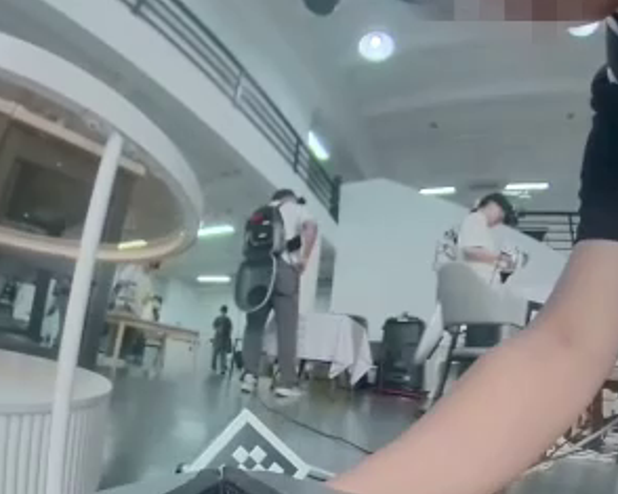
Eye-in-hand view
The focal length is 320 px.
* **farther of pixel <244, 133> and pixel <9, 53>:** pixel <244, 133>
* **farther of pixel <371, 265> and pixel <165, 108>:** pixel <371, 265>
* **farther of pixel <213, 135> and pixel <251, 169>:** pixel <251, 169>
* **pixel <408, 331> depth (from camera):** 3.94 metres
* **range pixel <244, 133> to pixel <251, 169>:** 0.42 metres
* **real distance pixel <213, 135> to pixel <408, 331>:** 3.16 metres
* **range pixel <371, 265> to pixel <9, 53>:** 5.16 metres
